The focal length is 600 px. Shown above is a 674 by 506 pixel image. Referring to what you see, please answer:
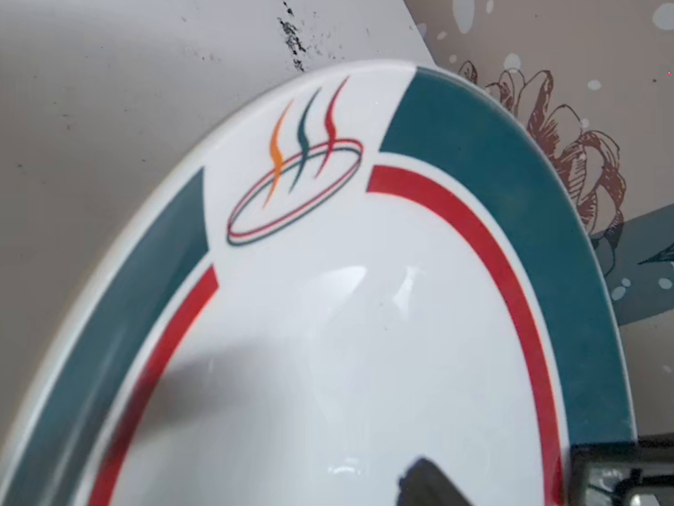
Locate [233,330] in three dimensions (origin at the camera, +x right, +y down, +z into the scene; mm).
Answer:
(-21, 14, 121)

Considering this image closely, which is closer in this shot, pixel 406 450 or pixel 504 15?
pixel 406 450

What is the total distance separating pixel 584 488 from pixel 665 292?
0.535 metres

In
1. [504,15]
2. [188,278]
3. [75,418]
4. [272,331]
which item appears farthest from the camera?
[504,15]

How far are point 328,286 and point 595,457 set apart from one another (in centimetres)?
10.8

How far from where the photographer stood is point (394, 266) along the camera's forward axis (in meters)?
0.160

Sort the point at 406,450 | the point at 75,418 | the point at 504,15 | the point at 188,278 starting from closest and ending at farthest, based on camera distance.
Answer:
the point at 75,418, the point at 188,278, the point at 406,450, the point at 504,15

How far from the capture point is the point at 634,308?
27.75 inches

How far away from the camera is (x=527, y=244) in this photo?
7.31 inches

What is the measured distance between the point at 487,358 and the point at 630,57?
0.575 m

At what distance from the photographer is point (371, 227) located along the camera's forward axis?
0.487ft

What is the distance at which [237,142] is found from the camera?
0.099m

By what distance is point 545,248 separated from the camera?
0.189 m

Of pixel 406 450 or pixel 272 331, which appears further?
pixel 406 450

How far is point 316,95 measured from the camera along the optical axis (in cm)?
11.3

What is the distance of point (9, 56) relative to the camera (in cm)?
23.9

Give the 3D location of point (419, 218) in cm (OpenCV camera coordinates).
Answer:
(1.9, -0.9, 15.9)

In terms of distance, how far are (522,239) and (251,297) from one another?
3.58 inches

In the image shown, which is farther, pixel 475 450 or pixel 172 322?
pixel 475 450

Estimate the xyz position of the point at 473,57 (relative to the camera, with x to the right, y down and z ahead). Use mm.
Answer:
(155, -219, 743)

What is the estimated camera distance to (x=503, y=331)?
0.625 feet

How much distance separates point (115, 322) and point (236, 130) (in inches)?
1.37

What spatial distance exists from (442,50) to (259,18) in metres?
0.384
